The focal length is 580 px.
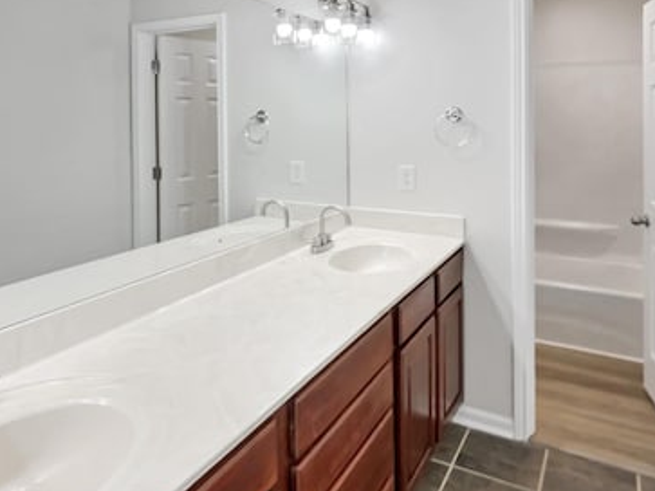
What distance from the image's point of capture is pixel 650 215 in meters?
2.75

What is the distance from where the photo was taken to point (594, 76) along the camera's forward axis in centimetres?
389

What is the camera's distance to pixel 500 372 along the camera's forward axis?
2.61 m

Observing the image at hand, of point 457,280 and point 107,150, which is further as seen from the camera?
point 457,280

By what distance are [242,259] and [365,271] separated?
494 millimetres

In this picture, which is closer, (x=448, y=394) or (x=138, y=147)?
(x=138, y=147)

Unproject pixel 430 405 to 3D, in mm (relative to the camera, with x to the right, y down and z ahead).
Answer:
(382, 597, 2231)

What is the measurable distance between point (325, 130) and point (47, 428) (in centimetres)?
184

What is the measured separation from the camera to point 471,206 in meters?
2.55

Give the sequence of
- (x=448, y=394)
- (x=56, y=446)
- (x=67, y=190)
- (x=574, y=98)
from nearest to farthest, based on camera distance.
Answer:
1. (x=56, y=446)
2. (x=67, y=190)
3. (x=448, y=394)
4. (x=574, y=98)

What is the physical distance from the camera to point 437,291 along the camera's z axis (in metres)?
2.27

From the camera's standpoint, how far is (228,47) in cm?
197

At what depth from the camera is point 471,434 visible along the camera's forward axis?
2.65m

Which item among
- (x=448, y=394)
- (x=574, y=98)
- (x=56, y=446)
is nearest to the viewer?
(x=56, y=446)

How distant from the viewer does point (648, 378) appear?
2.92 metres

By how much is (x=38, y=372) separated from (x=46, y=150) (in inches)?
20.5

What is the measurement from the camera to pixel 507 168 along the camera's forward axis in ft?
8.02

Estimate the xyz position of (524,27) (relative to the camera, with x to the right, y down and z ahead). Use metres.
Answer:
(0.80, -0.89, 2.35)

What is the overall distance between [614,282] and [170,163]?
3.19 meters

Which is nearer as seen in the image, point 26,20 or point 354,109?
point 26,20

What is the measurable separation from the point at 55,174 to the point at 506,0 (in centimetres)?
190

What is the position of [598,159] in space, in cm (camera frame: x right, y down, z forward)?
(182, -59, 397)

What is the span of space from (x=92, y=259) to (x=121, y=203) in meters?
0.17
